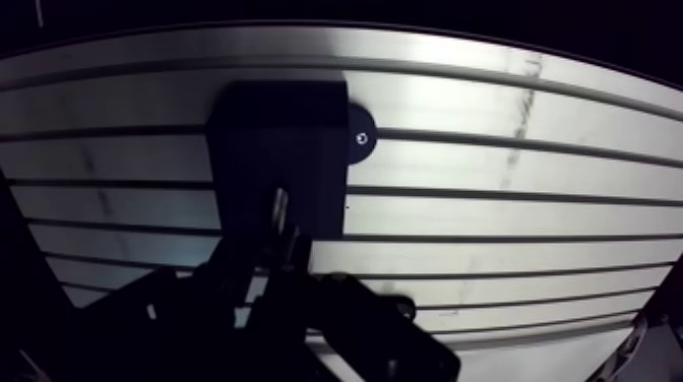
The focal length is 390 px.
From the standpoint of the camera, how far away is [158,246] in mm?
337

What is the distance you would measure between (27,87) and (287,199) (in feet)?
0.802

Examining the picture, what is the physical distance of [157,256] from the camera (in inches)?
13.62

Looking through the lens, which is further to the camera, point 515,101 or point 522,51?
point 515,101

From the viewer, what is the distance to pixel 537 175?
0.958ft

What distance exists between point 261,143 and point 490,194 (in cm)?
20.2

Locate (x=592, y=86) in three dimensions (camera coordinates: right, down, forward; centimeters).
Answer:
(19.4, -8.8, 24.2)

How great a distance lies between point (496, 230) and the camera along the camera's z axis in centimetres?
32.9

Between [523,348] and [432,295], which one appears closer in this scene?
[432,295]

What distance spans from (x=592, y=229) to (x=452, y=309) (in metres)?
0.173

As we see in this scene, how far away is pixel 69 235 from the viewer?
33.0 centimetres

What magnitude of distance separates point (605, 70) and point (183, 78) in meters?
0.309

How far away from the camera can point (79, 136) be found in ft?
0.872

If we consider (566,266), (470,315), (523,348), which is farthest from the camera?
(523,348)

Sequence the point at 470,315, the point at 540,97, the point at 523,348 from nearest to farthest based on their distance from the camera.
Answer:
the point at 540,97
the point at 470,315
the point at 523,348

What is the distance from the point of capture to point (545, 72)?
0.783ft

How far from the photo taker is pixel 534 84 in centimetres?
25.0

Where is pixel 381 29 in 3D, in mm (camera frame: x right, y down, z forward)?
(28, -107, 226)

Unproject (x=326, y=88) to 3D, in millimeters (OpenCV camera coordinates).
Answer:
(-7, -69, 234)

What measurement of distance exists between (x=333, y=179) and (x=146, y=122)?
0.154 meters

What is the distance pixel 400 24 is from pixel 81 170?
0.280 m

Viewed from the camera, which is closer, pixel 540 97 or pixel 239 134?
pixel 239 134

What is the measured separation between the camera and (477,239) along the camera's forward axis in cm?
33.9
